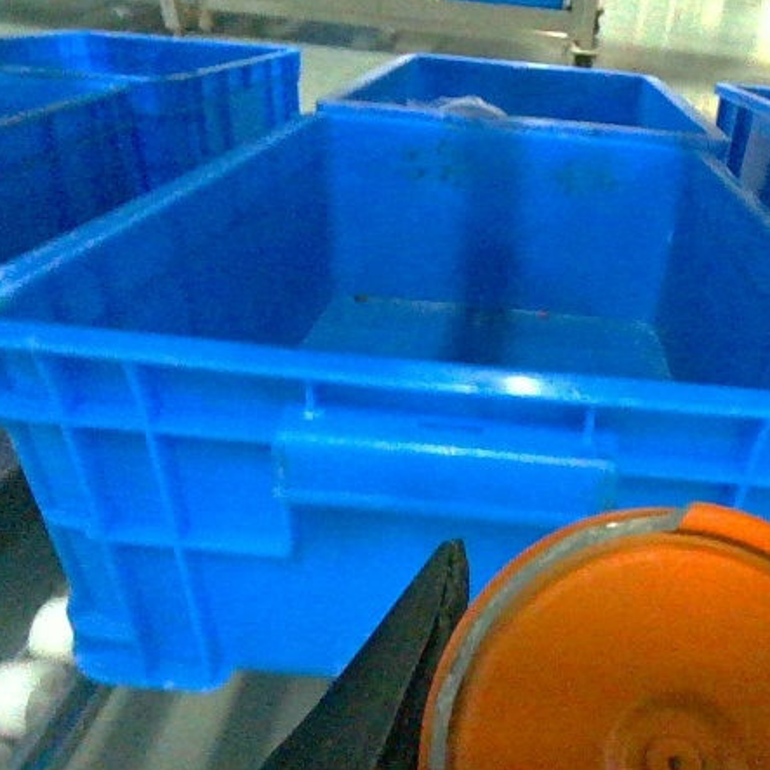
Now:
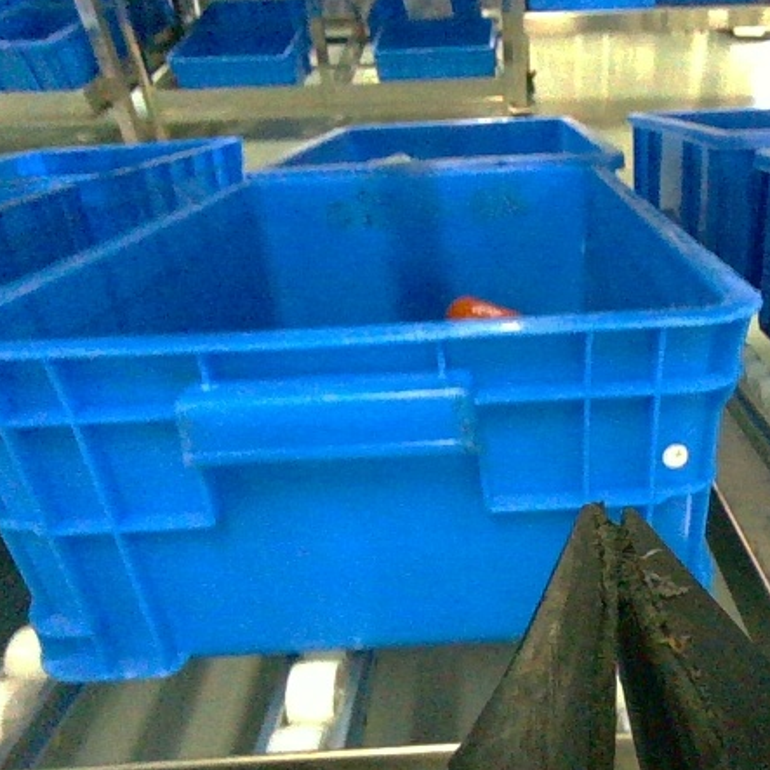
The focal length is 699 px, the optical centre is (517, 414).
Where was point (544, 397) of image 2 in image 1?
[696, 477]
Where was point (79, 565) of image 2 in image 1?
[130, 571]
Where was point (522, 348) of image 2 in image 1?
[682, 421]
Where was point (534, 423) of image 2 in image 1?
[673, 499]
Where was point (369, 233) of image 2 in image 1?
[442, 189]
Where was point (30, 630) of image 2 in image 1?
[58, 604]
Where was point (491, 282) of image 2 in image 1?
[564, 259]
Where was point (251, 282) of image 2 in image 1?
[311, 227]
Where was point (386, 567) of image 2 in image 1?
hidden
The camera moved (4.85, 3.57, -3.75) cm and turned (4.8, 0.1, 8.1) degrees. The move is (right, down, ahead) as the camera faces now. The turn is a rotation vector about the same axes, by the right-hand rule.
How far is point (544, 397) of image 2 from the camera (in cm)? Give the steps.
Same point in image 1: (696, 477)
Lens distortion: small
With the camera's turn undone = (696, 477) rotated by (-4.8, -0.1, -8.1) degrees = (708, 510)
Disparity in x = 708 - 544 = 164 px
Pixels from centre = 708 - 517 = 191 px
Depth = (focal length * move right - pixels from centre * move ahead) / disparity = (699 * 4.85 - 191 * (-3.75)) / 164 = (3390.15 - (-716.25)) / 164 = 4106.4 / 164 = 25.0 cm
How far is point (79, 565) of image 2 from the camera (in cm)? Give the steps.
Same point in image 1: (130, 571)
Lens distortion: small
With the camera's turn undone = (130, 571) rotated by (-4.8, -0.1, -8.1) degrees = (149, 689)
Disparity in y = 689 - 565 = 124 px
Pixels from centre = 689 - 414 = 275 px
Depth = (focal length * move down - pixels from centre * move ahead) / disparity = (699 * 3.57 - 275 * (-3.75)) / 124 = (2495.43 - (-1031.25)) / 124 = 3526.68 / 124 = 28.4 cm
